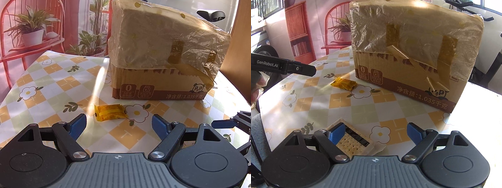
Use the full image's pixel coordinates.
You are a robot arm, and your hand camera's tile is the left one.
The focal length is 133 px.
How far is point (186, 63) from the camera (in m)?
0.265
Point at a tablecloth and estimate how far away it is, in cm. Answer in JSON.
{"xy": [53, 78], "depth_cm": 36.5}
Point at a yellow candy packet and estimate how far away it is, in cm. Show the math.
Position in the image: (110, 113)
Endpoints: (95, 113), (126, 112)
Span in pixels = √((126 - 95)² + (113 - 112)²) = 31 px
Physical span ≈ 7.0 cm
Depth = focal length · physical span / span in pixels = 133 · 7.0 / 31 = 30.0 cm
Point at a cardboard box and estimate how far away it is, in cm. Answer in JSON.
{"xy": [158, 64], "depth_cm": 26.3}
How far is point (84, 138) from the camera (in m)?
0.232
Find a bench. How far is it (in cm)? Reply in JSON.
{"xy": [53, 89], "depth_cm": 32.8}
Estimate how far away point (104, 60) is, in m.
0.487
